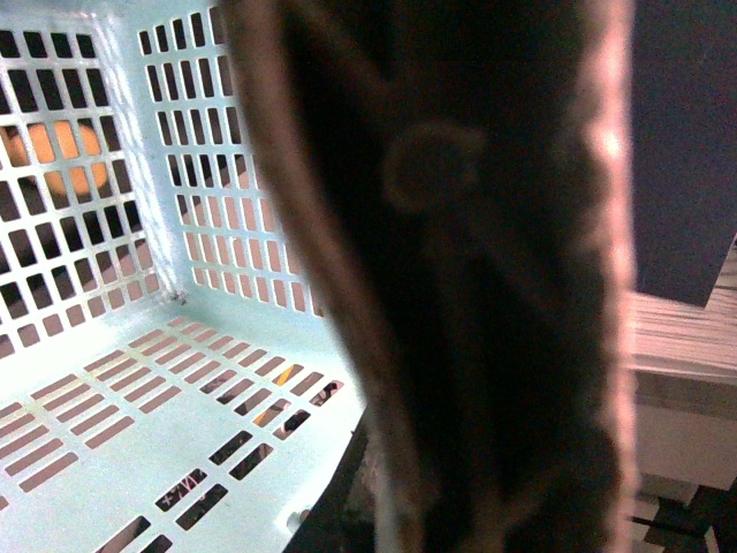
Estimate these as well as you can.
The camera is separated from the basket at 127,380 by 27.3 cm.
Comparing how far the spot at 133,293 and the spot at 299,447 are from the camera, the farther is the spot at 133,293.
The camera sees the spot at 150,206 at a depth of 31.6 cm.
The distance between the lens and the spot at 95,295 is 30.5 cm.
